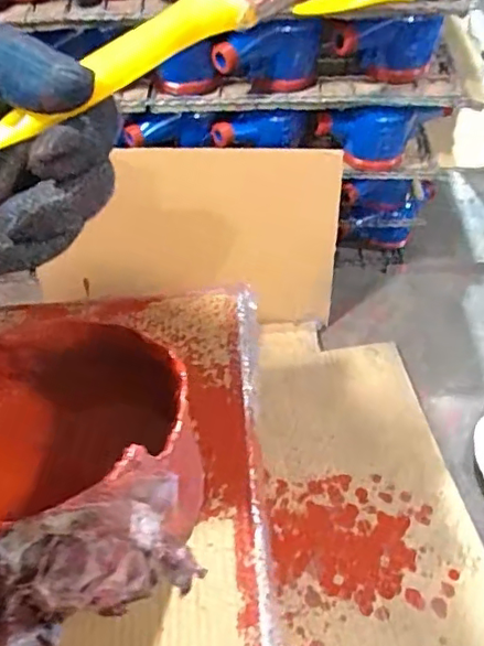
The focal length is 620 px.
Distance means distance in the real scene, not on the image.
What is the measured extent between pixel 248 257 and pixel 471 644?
1.572ft

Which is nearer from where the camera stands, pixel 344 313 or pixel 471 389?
pixel 471 389

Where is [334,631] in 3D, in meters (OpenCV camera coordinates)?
(0.091, 0.301, 0.586)

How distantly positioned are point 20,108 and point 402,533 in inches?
22.90

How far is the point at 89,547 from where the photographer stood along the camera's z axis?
28.4 cm

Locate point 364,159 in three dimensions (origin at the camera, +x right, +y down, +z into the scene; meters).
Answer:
(0.145, -0.193, 0.738)

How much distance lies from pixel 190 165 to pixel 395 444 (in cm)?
40.0

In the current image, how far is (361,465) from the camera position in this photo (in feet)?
2.297

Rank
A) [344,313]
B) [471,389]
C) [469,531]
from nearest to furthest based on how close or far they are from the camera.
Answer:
1. [469,531]
2. [471,389]
3. [344,313]

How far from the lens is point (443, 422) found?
758mm

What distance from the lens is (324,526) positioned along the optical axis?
655 millimetres

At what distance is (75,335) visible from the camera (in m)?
0.430

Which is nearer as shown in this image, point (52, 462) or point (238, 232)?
point (52, 462)

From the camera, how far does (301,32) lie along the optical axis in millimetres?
634

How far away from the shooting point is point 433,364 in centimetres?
81.3

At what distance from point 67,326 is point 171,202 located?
0.342m

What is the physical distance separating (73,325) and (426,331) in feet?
1.838

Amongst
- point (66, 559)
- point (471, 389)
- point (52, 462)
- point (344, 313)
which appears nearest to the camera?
point (66, 559)

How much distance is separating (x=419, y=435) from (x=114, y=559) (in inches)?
20.57

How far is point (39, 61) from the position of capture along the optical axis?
0.228 meters

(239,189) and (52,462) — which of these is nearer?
(52,462)

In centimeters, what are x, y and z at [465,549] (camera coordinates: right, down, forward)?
(24.1, 24.4, 65.1)

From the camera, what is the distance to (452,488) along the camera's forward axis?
69.9 centimetres
